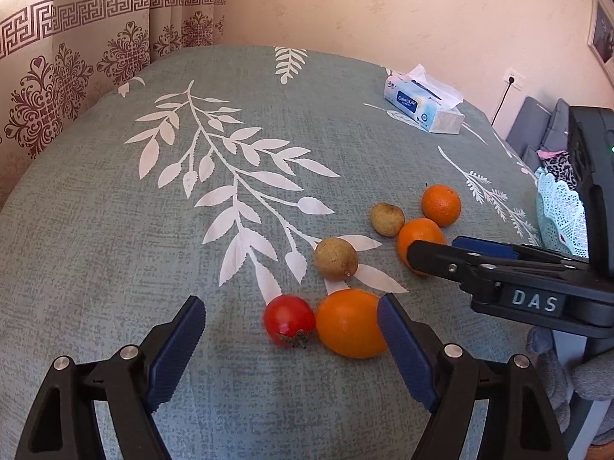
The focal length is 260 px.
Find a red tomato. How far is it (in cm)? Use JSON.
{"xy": [287, 316], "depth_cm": 12.5}
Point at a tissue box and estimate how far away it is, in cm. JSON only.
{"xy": [411, 97], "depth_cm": 35.2}
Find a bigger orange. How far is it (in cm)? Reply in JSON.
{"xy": [418, 230], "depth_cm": 16.7}
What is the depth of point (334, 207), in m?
0.210
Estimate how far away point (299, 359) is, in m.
0.128
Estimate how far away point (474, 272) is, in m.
0.098
